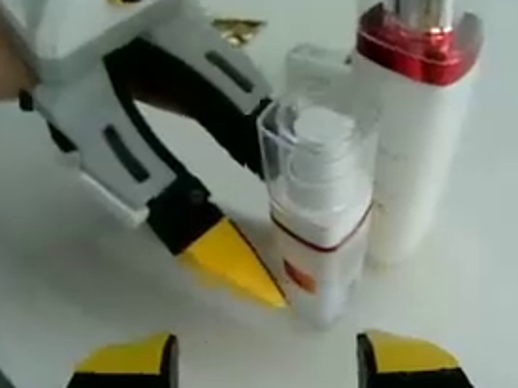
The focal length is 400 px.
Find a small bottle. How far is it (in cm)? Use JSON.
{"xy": [319, 136], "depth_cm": 10.4}
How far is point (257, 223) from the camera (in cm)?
22.9
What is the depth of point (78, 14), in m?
0.111
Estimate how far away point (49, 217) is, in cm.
25.0
